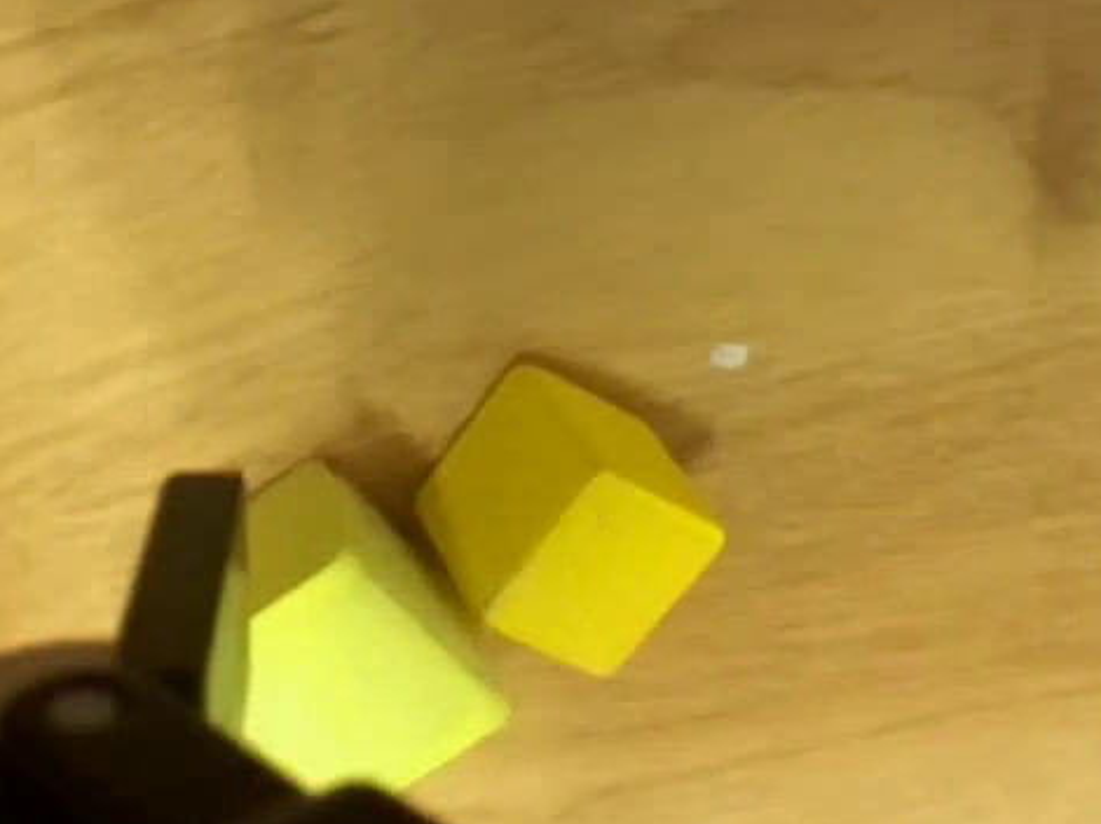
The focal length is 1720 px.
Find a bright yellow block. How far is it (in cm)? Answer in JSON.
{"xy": [570, 527], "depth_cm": 21.1}
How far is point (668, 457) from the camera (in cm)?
22.2
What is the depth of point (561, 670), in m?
0.251
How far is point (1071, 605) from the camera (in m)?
0.246
